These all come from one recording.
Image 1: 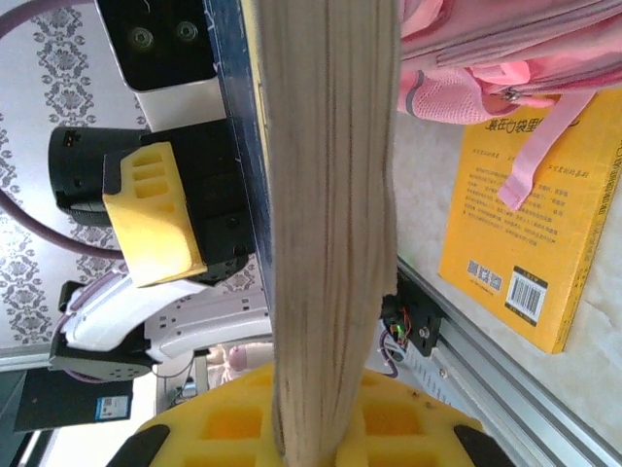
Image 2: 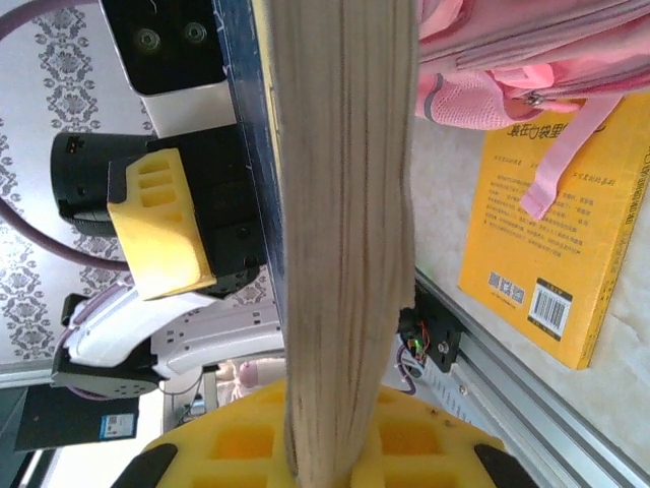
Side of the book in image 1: right.
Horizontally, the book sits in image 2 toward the right.
